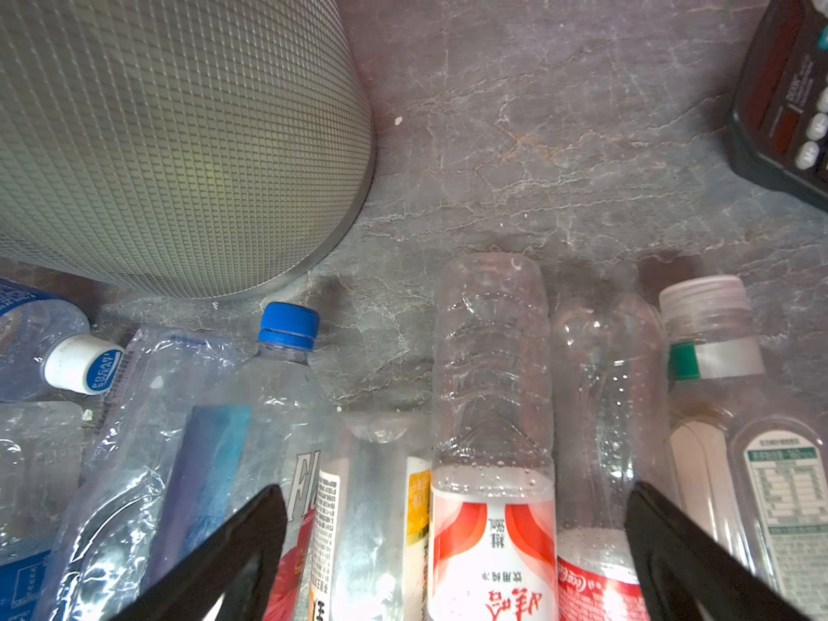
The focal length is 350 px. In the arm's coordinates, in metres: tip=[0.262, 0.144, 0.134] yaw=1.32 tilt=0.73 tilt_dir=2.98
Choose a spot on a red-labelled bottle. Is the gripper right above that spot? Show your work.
Red-labelled bottle: pixel (602, 590)
Where the gripper would land: (465, 466)
Offset right in the picture ~ 0.057 m
Offset up in the picture ~ -0.045 m
Picture right, in the arm's axes = (cos(yaw), sin(yaw)) = (cos(1.32), sin(1.32)) = (0.248, 0.969)
Picture up, in the arm's axes = (-sin(yaw), cos(yaw)) = (-0.969, 0.248)
Move = offset right * picture right + offset up * picture up = 0.057 * (0.248, 0.969) + (-0.045) * (-0.969, 0.248) = (0.058, 0.044) m
Goal = tip + move = (0.262, 0.144) + (0.058, 0.044) = (0.320, 0.188) m
Length of the move = sqrt(0.058**2 + 0.044**2) = 0.073 m
Lined up (within 0.02 m)? 0.073 >= 0.02, so no
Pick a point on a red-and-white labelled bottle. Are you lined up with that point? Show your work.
Red-and-white labelled bottle: pixel (490, 541)
Where the gripper would land: (465, 466)
Offset right in the picture ~ 0.010 m
Offset up in the picture ~ -0.026 m
Picture right, in the arm's axes = (cos(yaw), sin(yaw)) = (cos(1.32), sin(1.32)) = (0.248, 0.969)
Picture up, in the arm's axes = (-sin(yaw), cos(yaw)) = (-0.969, 0.248)
Move = offset right * picture right + offset up * picture up = 0.010 * (0.248, 0.969) + (-0.026) * (-0.969, 0.248) = (0.028, 0.003) m
Goal = tip + move = (0.262, 0.144) + (0.028, 0.003) = (0.290, 0.147) m
Length of the move = sqrt(0.028**2 + 0.003**2) = 0.028 m
Lined up (within 0.02 m)? 0.028 >= 0.02, so no
